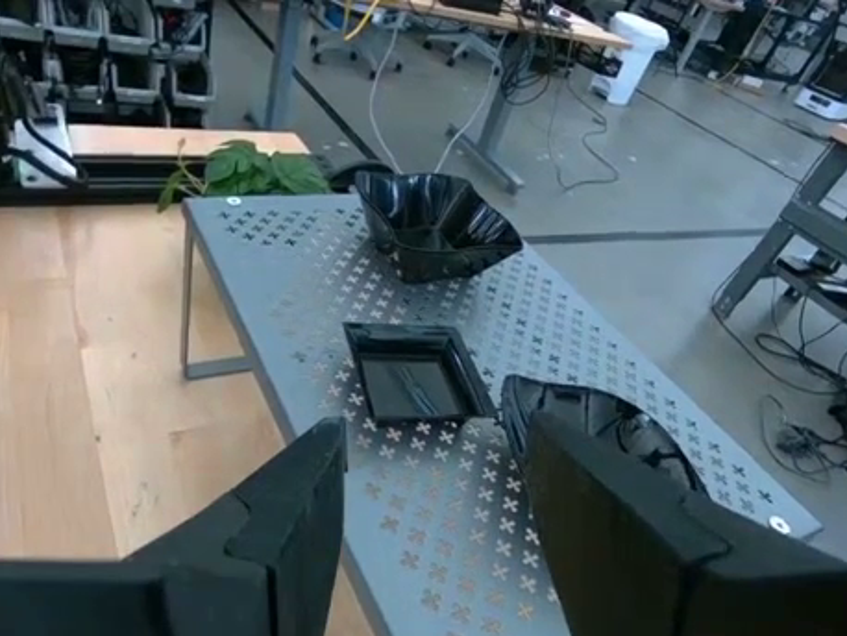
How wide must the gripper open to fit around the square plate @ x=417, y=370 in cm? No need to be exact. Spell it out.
six centimetres

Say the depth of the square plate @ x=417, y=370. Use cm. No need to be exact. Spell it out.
thirty centimetres

